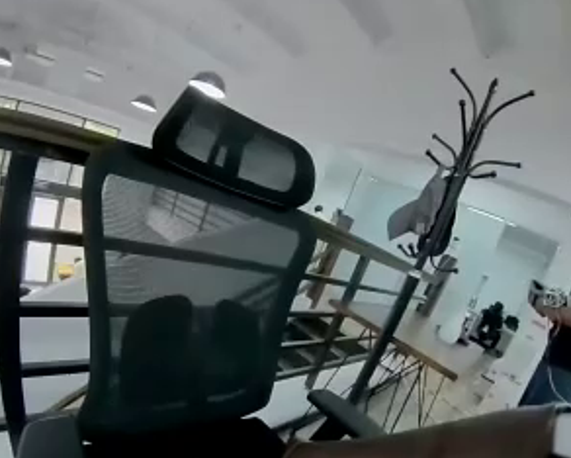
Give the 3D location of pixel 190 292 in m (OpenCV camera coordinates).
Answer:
(-0.185, 0.117, 0.554)

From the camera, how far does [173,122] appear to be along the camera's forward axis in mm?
504

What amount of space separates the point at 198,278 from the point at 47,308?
396 millimetres

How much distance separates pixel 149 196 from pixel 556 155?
327.9 cm

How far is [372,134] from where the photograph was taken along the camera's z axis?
358.1 centimetres

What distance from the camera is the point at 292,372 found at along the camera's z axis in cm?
142.1

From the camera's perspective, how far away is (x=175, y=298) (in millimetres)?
534

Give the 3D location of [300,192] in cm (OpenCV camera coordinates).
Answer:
(3.3, -8.3, 68.5)

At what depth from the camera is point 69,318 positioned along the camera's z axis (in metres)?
0.680

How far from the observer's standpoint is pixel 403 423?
1596mm

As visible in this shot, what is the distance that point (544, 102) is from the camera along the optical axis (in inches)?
91.09

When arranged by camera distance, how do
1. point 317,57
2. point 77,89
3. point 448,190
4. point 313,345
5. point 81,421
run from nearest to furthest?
point 81,421 → point 448,190 → point 313,345 → point 317,57 → point 77,89

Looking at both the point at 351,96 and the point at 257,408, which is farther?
the point at 351,96

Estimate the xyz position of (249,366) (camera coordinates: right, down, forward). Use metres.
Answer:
(-0.090, 0.317, 0.636)

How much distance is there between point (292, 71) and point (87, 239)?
4.555 meters

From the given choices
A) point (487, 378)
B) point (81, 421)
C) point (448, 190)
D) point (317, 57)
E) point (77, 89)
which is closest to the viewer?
point (81, 421)

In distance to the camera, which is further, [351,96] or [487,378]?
[351,96]

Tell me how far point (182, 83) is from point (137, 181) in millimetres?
5162

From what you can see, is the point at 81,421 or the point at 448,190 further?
the point at 448,190

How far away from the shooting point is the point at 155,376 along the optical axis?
49.5 cm

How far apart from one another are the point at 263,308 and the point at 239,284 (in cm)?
8.6

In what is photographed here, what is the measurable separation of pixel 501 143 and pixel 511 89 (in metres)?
0.608

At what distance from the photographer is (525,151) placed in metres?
2.419
